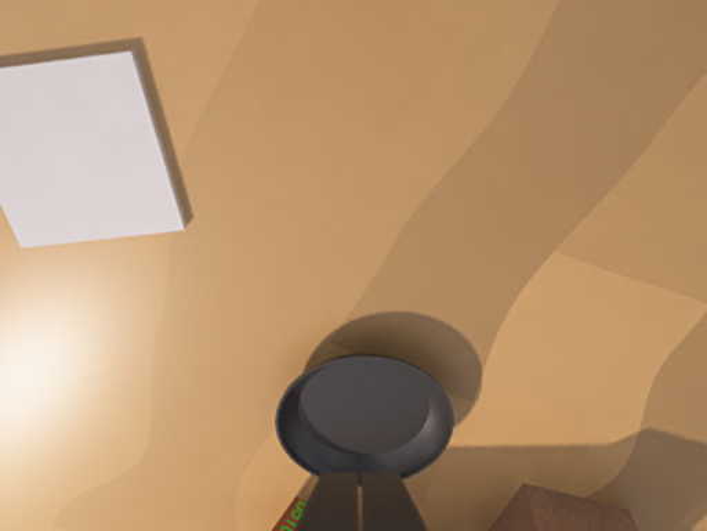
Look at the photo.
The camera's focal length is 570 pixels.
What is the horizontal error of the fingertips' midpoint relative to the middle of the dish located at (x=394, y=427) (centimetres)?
7 centimeters
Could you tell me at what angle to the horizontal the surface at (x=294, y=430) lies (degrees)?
45 deg
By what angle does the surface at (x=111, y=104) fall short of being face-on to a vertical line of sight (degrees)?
0 deg
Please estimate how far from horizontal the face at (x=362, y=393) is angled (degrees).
0 deg
